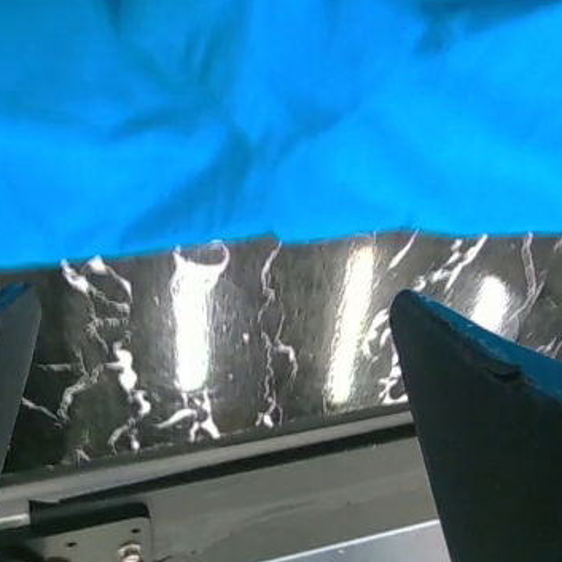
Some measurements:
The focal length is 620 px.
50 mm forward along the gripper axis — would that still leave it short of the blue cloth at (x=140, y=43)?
yes
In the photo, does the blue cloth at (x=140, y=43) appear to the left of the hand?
yes
